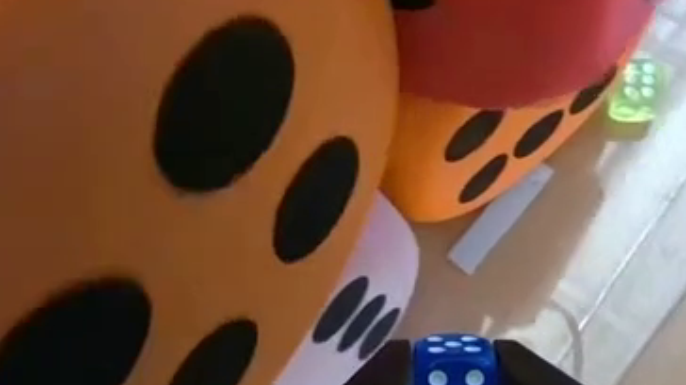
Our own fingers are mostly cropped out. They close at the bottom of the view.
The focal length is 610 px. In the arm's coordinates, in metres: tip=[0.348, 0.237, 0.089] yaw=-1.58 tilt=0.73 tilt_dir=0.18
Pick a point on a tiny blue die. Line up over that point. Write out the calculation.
Tiny blue die: pixel (453, 384)
Where the gripper would land: (446, 367)
Gap right in the image ~ 0.002 m
Gap up in the image ~ -0.005 m
Image right, in the arm's axes = (cos(yaw), sin(yaw)) = (cos(-1.58), sin(-1.58)) = (-0.009, -1.000)
Image up, in the arm's axes = (-sin(yaw), cos(yaw)) = (1.000, -0.009)
Move = gap right * image right + gap up * image up = 0.002 * (-0.009, -1.000) + (-0.005) * (1.000, -0.009) = (-0.005, -0.002) m
Target = tip + move = (0.348, 0.237) + (-0.005, -0.002) = (0.343, 0.235) m
Distance to move = sqrt((-0.005)**2 + (-0.002)**2) = 0.005 m
Lined up before the move (within 0.02 m)? 0.005 < 0.02, so yes
